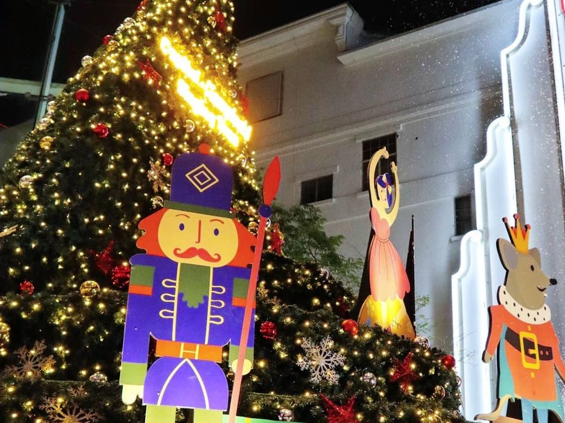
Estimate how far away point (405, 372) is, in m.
6.223
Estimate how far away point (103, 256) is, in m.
6.473
